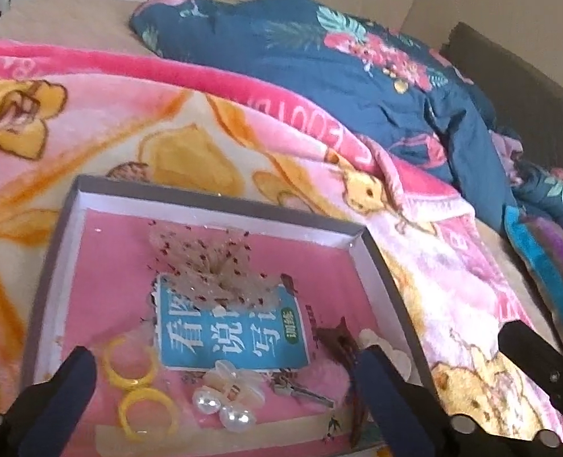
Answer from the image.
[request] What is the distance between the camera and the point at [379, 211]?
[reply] 0.50 m
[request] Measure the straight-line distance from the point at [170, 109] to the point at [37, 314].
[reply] 0.36 m
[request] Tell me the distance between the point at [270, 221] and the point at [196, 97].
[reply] 0.24 m
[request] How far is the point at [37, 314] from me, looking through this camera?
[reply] 0.17 m
